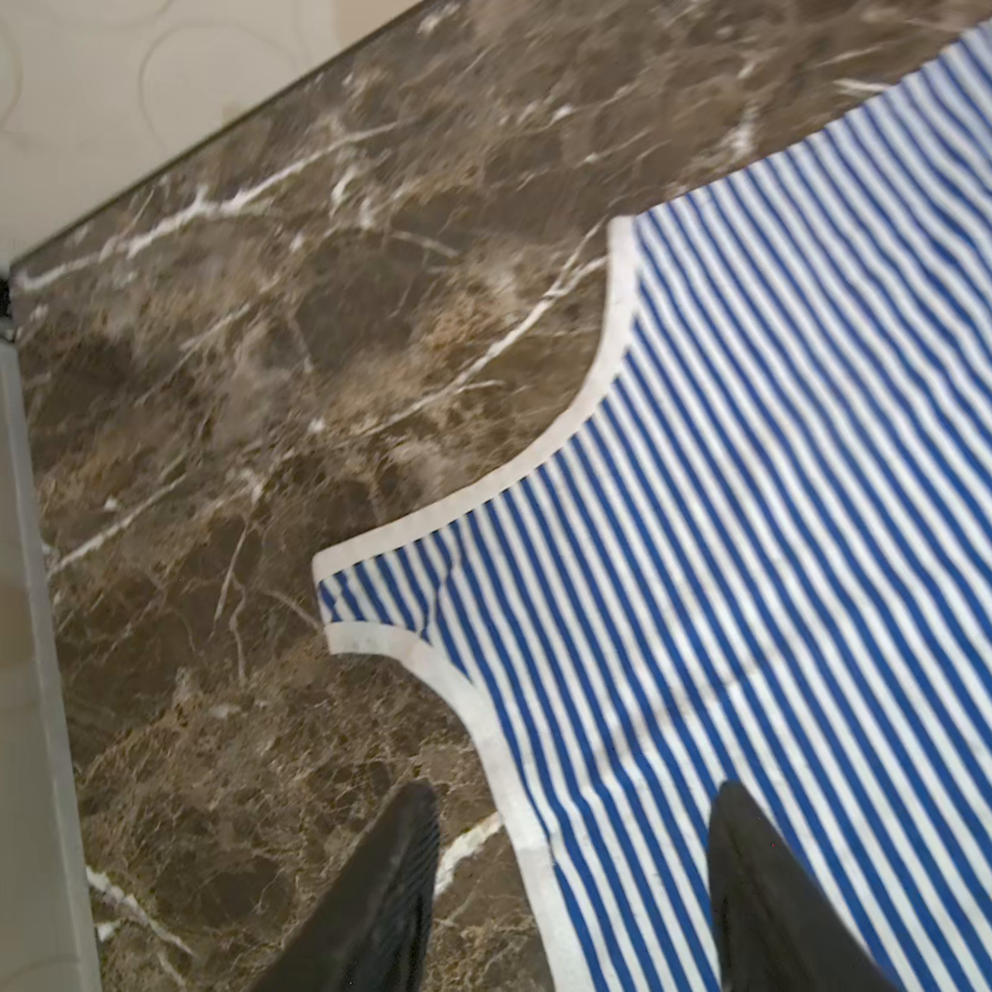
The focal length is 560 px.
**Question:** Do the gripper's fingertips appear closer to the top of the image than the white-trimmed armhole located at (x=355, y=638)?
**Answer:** No.

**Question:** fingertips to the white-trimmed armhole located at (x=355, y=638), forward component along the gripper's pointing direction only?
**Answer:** That'd be 134 millimetres.

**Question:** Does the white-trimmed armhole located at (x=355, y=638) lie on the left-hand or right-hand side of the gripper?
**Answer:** From what I can see, left.

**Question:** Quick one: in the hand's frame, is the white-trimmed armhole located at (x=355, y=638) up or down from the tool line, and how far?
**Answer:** Shift 79 millimetres down.

